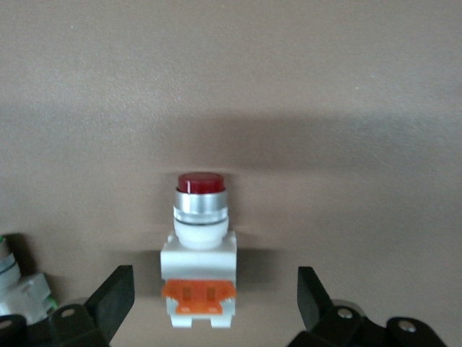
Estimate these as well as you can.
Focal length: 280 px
Question: What's the distance from my viewpoint to the red cap? Roughly is fine.
Answer: Approximately 13 cm.

Question: How do I reposition the tool tip sideways and up or down so it's aimed at the red cap? Roughly is fine.
Answer: Shift it 1 cm to the left and 6 cm up.

